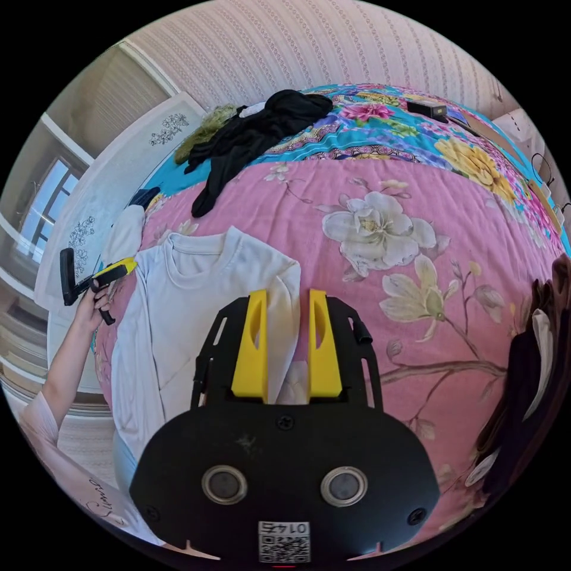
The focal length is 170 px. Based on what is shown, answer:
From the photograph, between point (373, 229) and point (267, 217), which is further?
point (267, 217)

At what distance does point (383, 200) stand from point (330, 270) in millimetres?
115

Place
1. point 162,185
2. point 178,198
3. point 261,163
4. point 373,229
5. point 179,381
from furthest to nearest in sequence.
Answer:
point 162,185
point 178,198
point 261,163
point 179,381
point 373,229

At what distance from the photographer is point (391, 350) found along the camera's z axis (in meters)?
0.119

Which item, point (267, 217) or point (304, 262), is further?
point (267, 217)

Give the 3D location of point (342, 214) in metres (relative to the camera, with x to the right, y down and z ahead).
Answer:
(0.065, -0.089, 0.175)

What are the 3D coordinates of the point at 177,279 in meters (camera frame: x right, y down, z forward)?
(-0.187, -0.021, 0.250)

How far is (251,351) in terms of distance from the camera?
2.91 inches

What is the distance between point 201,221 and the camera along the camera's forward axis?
276 mm

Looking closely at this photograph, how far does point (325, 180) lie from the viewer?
0.689 ft

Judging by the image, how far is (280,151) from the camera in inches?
11.42

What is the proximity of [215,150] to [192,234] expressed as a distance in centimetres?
36.0

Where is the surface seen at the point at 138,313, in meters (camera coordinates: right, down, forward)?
(-0.315, 0.047, 0.271)

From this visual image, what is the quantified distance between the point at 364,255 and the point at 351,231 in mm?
33

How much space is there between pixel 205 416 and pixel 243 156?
1.424 ft

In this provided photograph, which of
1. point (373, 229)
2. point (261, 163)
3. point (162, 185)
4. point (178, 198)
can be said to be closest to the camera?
point (373, 229)

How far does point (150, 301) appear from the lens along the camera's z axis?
0.877ft

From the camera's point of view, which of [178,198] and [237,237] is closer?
[237,237]

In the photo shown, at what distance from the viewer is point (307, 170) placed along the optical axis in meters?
0.235

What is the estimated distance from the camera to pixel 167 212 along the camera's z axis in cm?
37.9

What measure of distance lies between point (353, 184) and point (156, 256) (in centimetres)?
39.3

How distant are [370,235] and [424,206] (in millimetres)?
90

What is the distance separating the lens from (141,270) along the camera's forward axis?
296 millimetres
